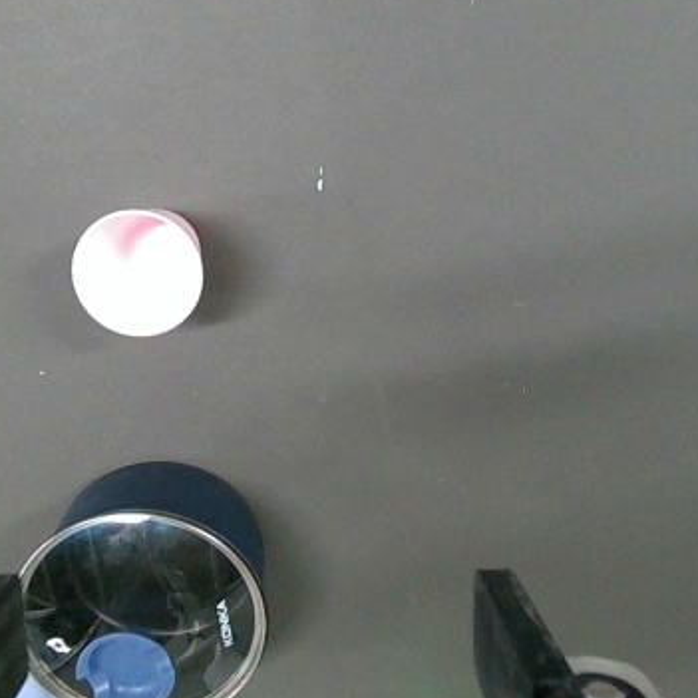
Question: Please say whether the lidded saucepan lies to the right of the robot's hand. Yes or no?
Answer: No

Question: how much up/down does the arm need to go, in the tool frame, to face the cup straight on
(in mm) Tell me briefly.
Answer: 68 millimetres up in the tool frame.

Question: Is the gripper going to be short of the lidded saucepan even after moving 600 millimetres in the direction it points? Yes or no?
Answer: No

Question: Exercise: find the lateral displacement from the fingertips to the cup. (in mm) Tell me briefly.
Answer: Best guess: 87 millimetres to the left.

